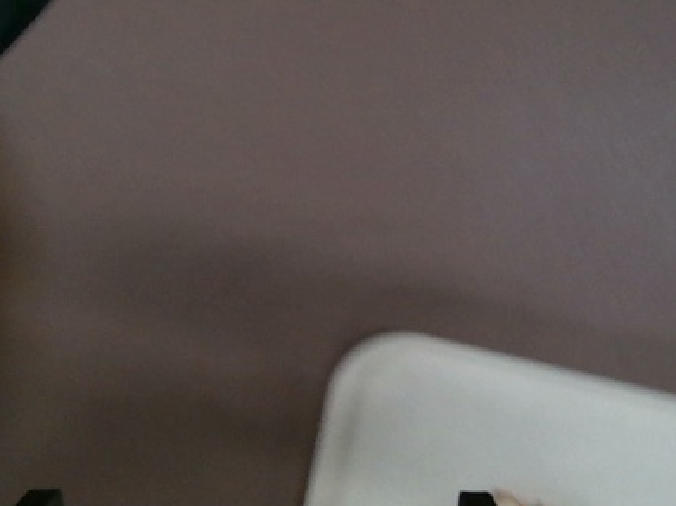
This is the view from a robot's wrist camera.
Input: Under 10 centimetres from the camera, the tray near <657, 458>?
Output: no
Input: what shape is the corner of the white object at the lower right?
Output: Rounded
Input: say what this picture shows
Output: A blurry close view of a plain brownish surface with part of a pale, tray-like object at the lower right and dark gripper tips at the bottom edge.
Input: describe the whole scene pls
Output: Most of the view is a plain, dull brown surface with soft shadows across it. A white, tray-like item with a rounded corner enters from the lower right, with a bit of something tan on it at the bottom edge. Two small dark tips, probably the gripper's, show along the bottom, and there's a dark patch in the top left corner.
